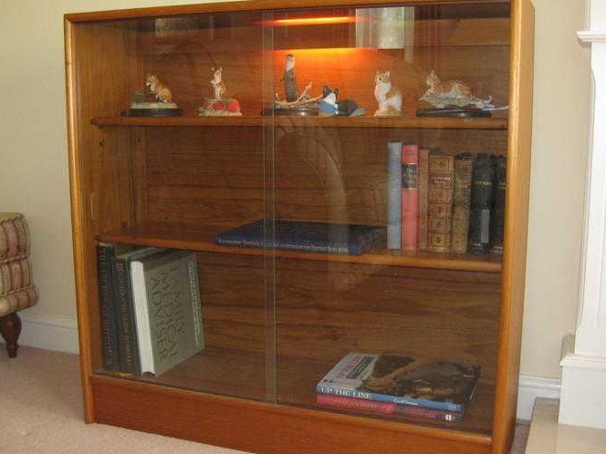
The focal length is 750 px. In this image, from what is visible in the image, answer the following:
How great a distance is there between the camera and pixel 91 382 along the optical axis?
2153 mm

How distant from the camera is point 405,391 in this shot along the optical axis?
1838mm

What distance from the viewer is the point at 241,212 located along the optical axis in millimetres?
2019

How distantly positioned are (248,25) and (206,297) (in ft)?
2.55

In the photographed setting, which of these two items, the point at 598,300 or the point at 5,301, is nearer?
the point at 598,300

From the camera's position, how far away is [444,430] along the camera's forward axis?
178 centimetres

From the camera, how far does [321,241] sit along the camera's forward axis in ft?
6.17

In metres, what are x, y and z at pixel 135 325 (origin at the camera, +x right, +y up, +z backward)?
(-0.47, -0.28, -2.11)

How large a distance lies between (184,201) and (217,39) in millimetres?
475

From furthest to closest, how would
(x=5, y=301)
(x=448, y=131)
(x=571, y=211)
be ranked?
(x=5, y=301), (x=571, y=211), (x=448, y=131)

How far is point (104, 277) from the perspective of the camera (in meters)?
2.12

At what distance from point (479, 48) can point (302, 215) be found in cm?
58

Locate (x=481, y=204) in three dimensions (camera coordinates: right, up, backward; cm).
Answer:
(42, 5, -173)

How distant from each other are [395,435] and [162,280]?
785 millimetres

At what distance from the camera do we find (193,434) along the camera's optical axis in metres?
2.06

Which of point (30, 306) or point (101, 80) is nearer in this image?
point (101, 80)

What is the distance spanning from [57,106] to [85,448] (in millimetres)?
1295

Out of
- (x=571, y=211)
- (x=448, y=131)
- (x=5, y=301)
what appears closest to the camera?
(x=448, y=131)

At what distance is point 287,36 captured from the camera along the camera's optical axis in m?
1.83

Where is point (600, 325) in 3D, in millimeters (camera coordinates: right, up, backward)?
(765, -252, -1897)

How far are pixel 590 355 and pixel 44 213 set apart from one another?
78.1 inches

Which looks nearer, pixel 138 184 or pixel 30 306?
pixel 138 184

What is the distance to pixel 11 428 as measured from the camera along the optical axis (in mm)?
2161
